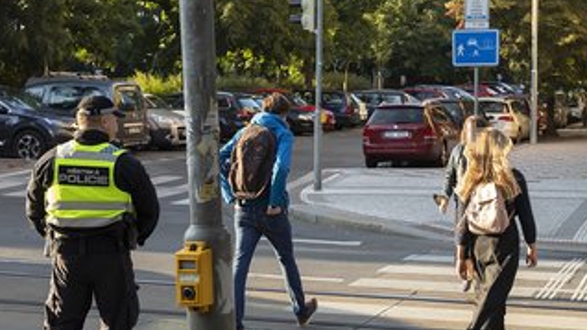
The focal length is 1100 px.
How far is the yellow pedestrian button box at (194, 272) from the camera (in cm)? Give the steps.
Opposite edges: (193, 241), (195, 311)
True span ≈ 25.0 cm
Span in the image = √((195 − 193)² + (311 − 241)²) = 70 px
Depth = focal length × true span ÷ span in the image = 1100 × 25.0 ÷ 70 = 392.9 cm
